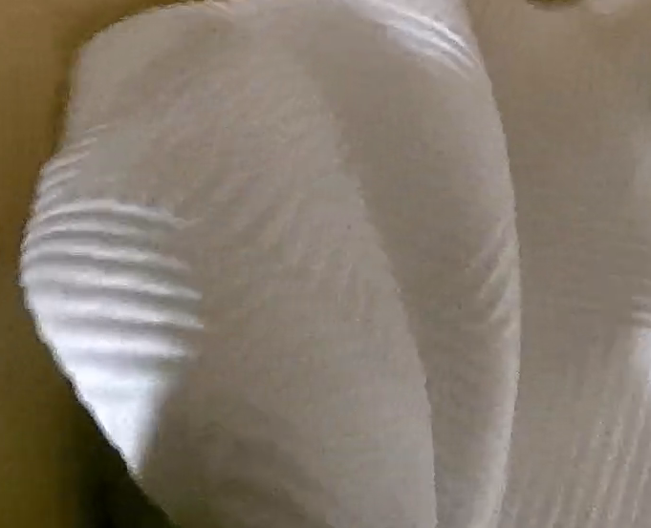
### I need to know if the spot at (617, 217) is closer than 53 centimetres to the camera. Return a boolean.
True

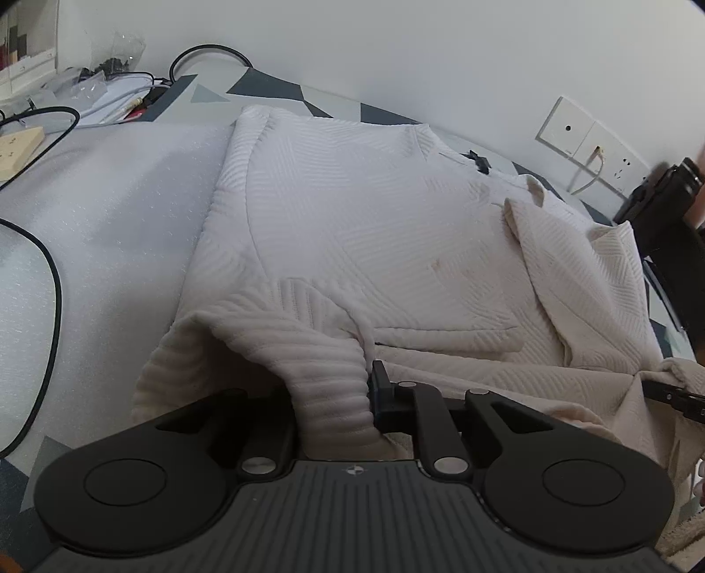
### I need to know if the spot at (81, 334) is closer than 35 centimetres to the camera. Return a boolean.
True

